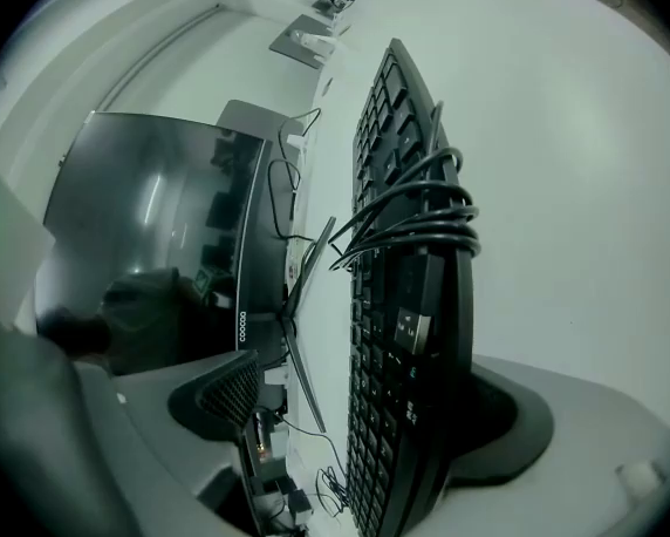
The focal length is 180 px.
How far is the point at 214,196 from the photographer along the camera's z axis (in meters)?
0.233

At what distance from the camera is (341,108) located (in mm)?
298

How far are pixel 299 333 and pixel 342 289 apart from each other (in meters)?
0.176

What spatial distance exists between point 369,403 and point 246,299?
0.218m

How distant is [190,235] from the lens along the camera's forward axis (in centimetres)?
21.5

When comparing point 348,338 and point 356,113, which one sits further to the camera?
point 356,113

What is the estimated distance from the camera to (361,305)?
0.121 meters

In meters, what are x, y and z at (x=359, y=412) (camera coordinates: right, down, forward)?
(0.017, 0.111, 0.115)

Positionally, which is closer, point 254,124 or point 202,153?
point 202,153

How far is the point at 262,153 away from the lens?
0.888 feet

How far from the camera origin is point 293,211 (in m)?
0.446

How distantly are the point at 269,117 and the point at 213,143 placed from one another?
29.2 centimetres

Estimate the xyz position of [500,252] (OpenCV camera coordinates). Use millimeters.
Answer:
(100, -9, 82)

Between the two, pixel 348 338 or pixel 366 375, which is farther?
pixel 348 338

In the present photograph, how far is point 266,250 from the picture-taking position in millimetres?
340

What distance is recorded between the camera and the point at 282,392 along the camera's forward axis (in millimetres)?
389

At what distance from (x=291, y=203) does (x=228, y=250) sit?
9.33 inches

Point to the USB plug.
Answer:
[412,327]
